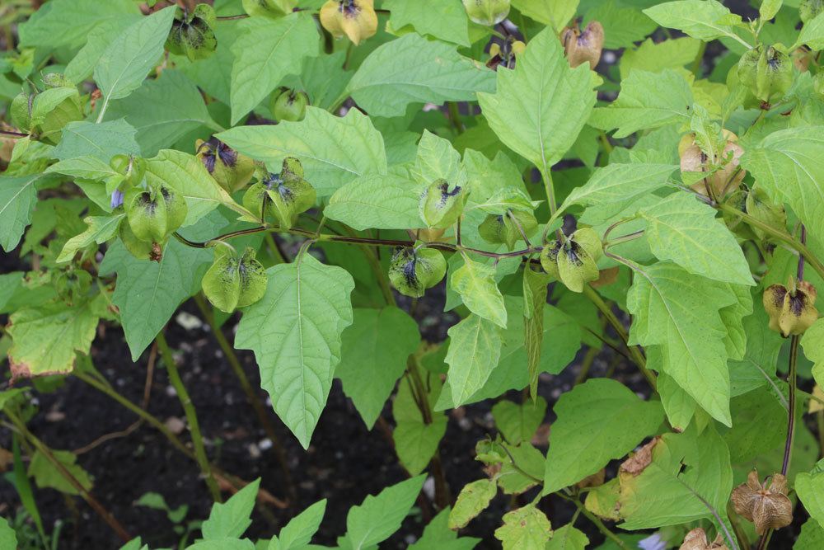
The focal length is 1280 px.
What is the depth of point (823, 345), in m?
0.650
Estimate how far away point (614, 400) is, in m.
0.787
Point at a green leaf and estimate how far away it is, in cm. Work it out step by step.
Pixel: (299, 338)
Edge pixels: (301, 444), (306, 254)
Size in the image = √((306 - 301)² + (444 - 254)²) = 190 px
Physical size ≈ 9.5 cm
Depth = focal length × physical size / size in the image = 1280 × 9.5 / 190 = 64.0 cm
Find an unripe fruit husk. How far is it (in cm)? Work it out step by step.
Pixel: (416, 270)
Edge pixels: (389, 277), (446, 262)
Size in the image = √((446 - 389)² + (277 - 262)²) = 59 px
Physical size ≈ 2.9 cm
Depth = focal length × physical size / size in the image = 1280 × 2.9 / 59 = 62.9 cm
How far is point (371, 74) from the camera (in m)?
0.770
